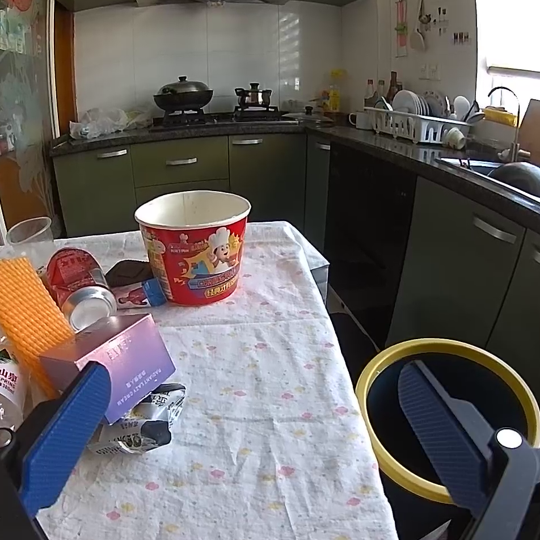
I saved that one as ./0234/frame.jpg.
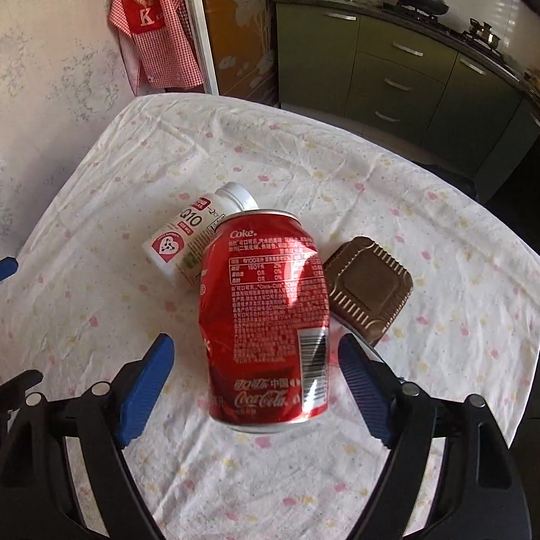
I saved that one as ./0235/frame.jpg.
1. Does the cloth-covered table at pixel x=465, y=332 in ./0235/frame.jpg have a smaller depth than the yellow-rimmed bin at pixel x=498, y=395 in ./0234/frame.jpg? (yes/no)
yes
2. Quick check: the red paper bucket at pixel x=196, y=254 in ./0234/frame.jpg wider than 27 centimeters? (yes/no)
no
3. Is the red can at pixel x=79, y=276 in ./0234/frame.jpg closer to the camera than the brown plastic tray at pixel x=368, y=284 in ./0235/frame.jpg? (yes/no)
no
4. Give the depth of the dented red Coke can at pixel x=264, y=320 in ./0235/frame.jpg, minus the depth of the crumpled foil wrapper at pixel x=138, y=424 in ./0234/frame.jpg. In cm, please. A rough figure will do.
-9 centimeters
